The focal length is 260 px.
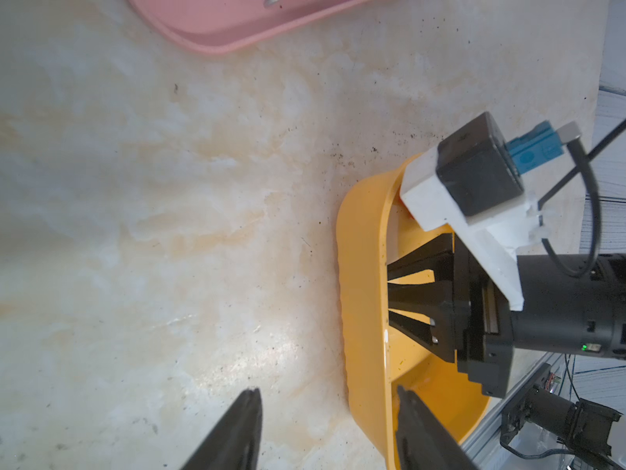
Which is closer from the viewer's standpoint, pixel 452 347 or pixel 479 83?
pixel 452 347

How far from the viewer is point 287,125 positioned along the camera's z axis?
0.181 meters

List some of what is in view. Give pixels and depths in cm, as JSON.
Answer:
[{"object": "box", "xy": [362, 285], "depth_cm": 17.4}, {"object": "pink tray", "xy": [220, 28], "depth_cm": 14.9}]

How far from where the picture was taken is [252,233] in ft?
0.573

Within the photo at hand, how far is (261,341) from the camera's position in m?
0.186

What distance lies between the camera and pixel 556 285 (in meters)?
0.141

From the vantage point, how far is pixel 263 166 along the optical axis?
175 millimetres

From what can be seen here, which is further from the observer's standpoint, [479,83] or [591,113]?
[591,113]

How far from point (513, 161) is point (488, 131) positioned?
0.019 meters

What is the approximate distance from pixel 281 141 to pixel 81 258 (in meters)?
0.126

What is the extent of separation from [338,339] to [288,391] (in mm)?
56

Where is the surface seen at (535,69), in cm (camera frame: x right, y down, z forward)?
(31.8, -22.1, 37.8)

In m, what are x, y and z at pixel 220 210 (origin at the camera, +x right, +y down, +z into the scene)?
(-0.057, -0.014, 0.163)

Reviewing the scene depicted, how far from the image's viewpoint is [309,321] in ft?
0.678

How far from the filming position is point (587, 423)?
0.399 metres

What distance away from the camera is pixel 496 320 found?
0.140 m

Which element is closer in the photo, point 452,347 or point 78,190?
point 78,190

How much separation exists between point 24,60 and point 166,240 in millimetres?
88
